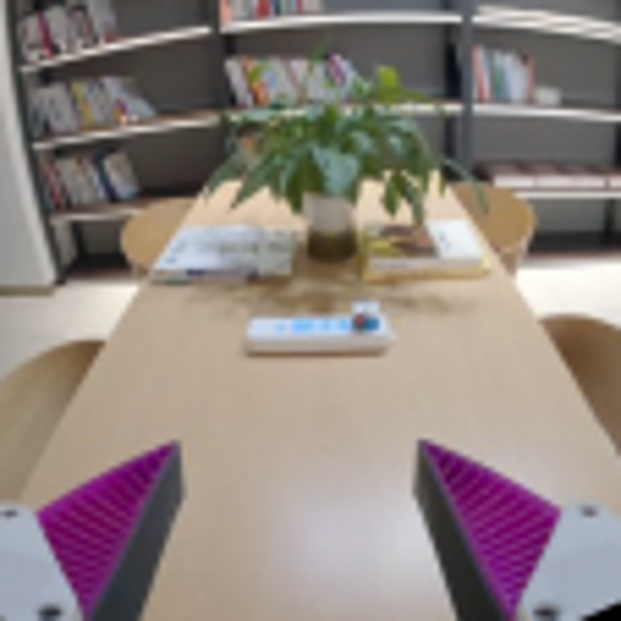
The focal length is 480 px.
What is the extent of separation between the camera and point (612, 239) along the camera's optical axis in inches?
94.73

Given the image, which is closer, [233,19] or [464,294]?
[464,294]

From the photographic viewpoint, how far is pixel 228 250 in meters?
0.917

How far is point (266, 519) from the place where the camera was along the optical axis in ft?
1.539

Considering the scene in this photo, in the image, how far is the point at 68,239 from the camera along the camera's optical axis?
260.7cm

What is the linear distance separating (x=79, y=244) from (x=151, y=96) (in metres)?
1.090

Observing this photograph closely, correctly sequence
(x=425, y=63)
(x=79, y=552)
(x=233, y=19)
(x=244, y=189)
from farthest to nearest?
(x=425, y=63), (x=233, y=19), (x=244, y=189), (x=79, y=552)

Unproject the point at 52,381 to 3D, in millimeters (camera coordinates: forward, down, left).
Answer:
(753, 135, 450)

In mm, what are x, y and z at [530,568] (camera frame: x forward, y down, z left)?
(85, 57, -48)

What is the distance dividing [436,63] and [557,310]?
1320 millimetres

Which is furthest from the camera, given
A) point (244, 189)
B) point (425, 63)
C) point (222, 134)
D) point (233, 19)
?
point (222, 134)

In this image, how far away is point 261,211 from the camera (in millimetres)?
1159

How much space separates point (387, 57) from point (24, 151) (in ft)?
6.238

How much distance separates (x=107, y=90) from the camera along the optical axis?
6.531 feet

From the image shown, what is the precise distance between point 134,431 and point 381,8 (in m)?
2.162

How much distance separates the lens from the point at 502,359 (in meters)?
0.645

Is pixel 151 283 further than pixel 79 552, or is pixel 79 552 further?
pixel 151 283

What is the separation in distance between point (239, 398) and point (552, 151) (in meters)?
2.415

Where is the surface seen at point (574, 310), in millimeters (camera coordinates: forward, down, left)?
(1968, 25, -1207)

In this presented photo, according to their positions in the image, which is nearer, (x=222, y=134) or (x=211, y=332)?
(x=211, y=332)

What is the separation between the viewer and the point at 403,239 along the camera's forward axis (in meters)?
0.885

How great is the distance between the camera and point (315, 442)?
554mm

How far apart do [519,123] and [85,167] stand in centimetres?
229.8
